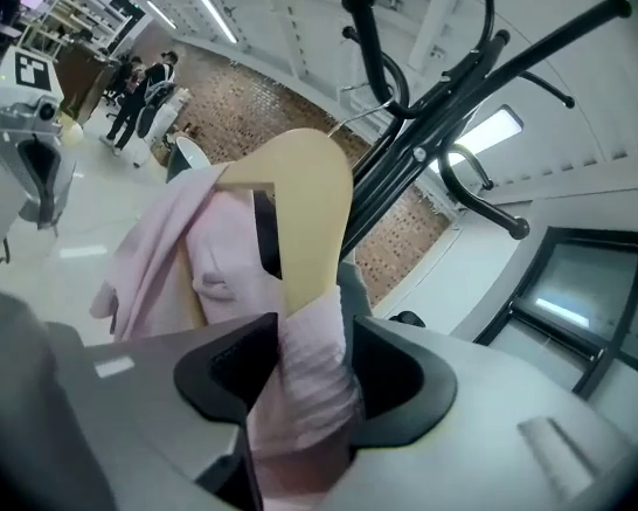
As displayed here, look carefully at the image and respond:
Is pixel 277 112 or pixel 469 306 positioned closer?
pixel 469 306

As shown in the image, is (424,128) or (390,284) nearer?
(424,128)

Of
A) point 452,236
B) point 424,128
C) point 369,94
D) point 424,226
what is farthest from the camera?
point 424,226

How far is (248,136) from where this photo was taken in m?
2.37

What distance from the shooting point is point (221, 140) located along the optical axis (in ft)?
7.97

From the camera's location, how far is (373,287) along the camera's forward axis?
2580 millimetres

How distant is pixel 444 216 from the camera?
7.328 ft

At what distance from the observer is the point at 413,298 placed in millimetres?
1964

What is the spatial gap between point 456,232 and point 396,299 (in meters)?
1.22

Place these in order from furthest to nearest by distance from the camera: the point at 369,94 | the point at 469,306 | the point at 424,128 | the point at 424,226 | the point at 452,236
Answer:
the point at 424,226 > the point at 452,236 > the point at 369,94 > the point at 469,306 > the point at 424,128

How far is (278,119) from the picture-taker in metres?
2.27

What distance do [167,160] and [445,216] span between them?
4643 mm

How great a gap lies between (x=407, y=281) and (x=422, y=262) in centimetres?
34.8

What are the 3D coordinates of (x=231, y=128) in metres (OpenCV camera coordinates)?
(-1.499, -2.148, 2.372)

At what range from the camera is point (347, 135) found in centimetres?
219.2

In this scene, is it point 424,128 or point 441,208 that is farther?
point 441,208

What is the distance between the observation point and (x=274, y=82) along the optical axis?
214.2cm

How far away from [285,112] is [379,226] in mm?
2294

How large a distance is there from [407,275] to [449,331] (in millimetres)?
1358

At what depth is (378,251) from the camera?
246.5cm

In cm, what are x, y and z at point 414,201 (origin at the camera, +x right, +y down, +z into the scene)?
(136.3, -74.8, 225.8)

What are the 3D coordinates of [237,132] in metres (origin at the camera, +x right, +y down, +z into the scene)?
(-1.369, -2.028, 2.376)

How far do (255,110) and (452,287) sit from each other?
3.70 metres
